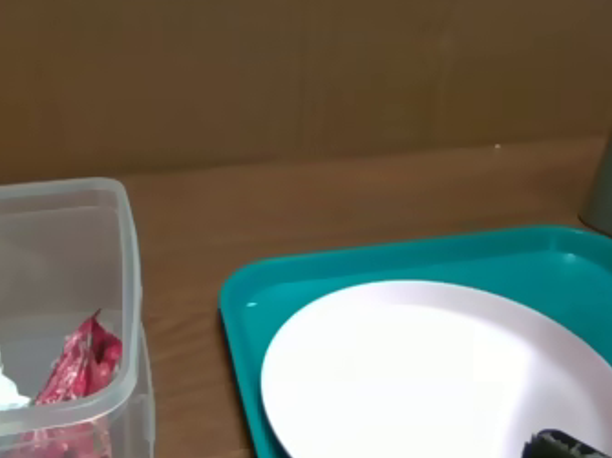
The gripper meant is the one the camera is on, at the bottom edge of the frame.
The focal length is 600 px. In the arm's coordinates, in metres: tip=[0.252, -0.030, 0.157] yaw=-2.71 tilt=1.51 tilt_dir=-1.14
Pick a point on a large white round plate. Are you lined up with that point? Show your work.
Large white round plate: at (419, 371)
Going straight down, the gripper lands: below the image
Gap right in the image ≈ 0.102 m
Gap up in the image ≈ 0.194 m
Image right, in the arm's axes = (cos(yaw), sin(yaw)) = (cos(-2.71), sin(-2.71)) = (-0.908, -0.418)
Image up, in the arm's axes = (-sin(yaw), cos(yaw)) = (0.418, -0.908)
Move = gap right · image right + gap up · image up = 0.102 · (-0.908, -0.418) + 0.194 · (0.418, -0.908) = (-0.012, -0.219) m
New position = tip + move = (0.252, -0.030) + (-0.012, -0.219) = (0.240, -0.249) m
Distance to move = √((-0.012)² + (-0.219)²) = 0.219 m
Lined up (within 0.02 m)? 0.219 ≥ 0.02, so no
